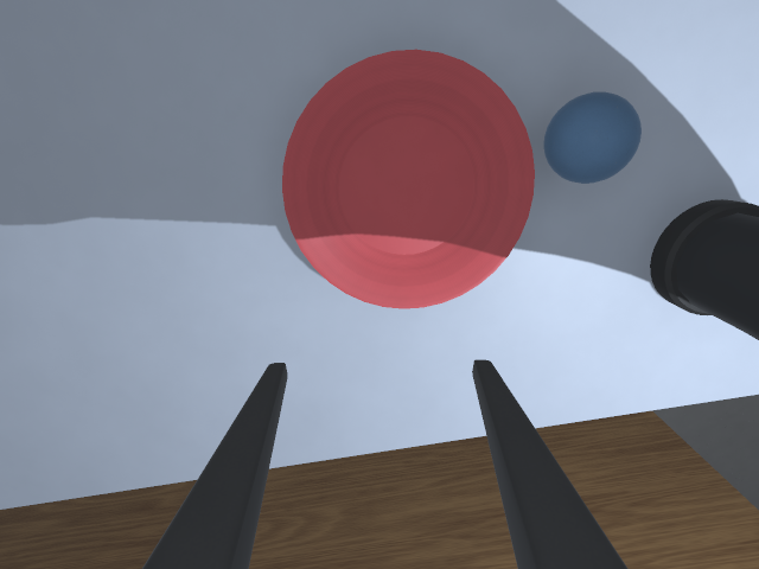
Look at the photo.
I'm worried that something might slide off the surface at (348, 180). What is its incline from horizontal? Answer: about 0°
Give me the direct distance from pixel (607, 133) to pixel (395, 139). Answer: about 133 mm
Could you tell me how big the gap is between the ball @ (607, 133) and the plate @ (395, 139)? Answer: about 8 mm
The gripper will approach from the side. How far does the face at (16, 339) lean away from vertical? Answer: about 90°
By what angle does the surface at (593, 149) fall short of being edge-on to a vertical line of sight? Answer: about 65°
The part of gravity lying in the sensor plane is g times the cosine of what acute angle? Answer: about 71°
